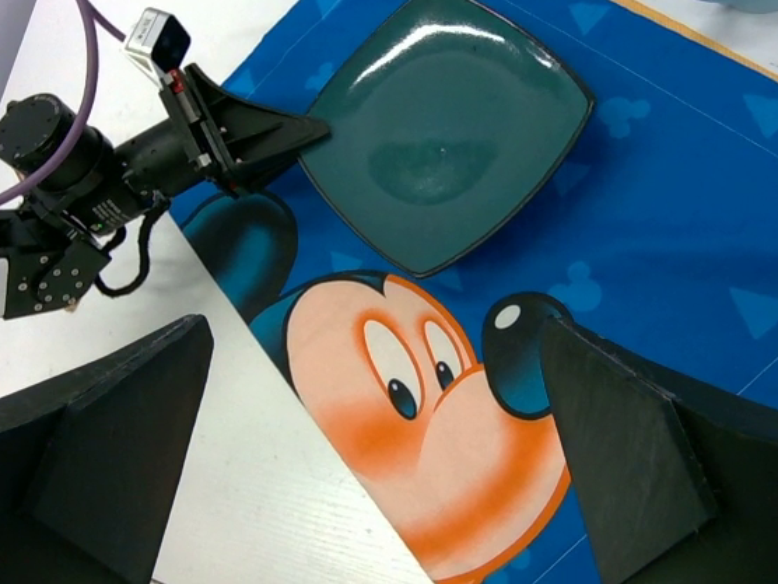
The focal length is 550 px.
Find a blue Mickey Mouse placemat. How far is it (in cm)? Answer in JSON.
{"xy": [676, 228], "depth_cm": 37.2}
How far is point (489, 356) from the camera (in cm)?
39.7
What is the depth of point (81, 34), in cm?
74.6
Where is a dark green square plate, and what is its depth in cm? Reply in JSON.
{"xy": [452, 115], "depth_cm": 40.5}
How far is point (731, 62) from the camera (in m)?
0.39
